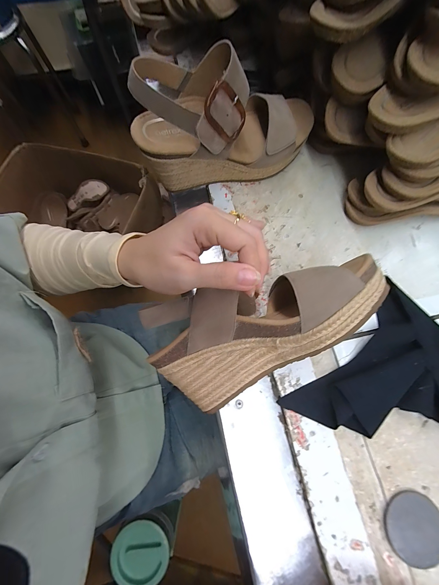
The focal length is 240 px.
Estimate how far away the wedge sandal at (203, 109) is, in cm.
28.8
